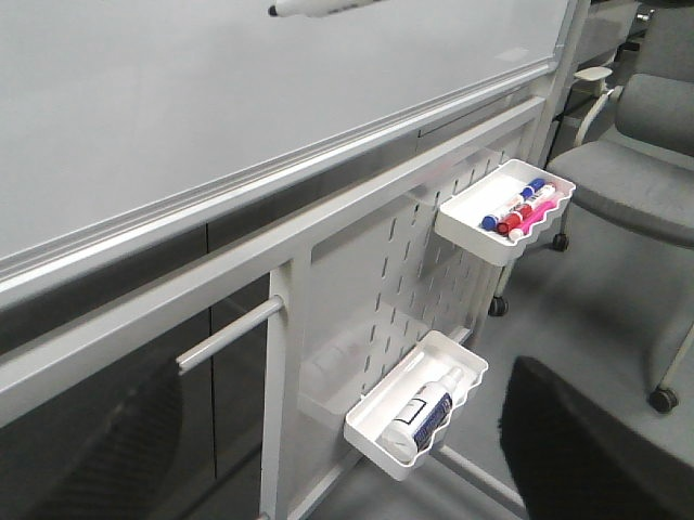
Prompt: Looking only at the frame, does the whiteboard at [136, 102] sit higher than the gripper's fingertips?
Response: Yes.

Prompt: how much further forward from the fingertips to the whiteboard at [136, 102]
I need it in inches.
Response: Looks like 4.9 inches.

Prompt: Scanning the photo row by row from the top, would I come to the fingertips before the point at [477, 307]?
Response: No.

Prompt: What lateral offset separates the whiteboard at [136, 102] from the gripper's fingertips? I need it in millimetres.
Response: Should be 83 millimetres to the left.

